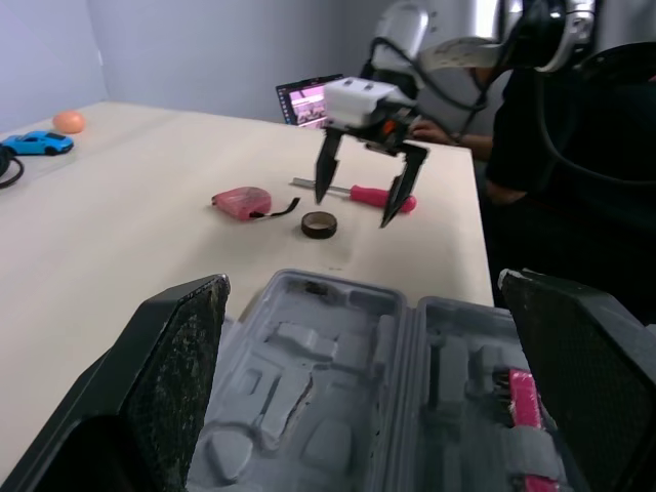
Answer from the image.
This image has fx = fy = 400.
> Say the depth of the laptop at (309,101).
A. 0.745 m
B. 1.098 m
B
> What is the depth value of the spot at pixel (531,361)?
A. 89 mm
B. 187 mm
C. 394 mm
A
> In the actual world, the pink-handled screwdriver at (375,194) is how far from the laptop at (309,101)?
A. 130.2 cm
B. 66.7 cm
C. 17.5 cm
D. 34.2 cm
B
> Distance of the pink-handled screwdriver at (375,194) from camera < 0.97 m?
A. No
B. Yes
B
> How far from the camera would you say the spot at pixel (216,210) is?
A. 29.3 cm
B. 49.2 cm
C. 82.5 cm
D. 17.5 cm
B
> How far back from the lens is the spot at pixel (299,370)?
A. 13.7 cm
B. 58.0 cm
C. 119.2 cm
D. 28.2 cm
D
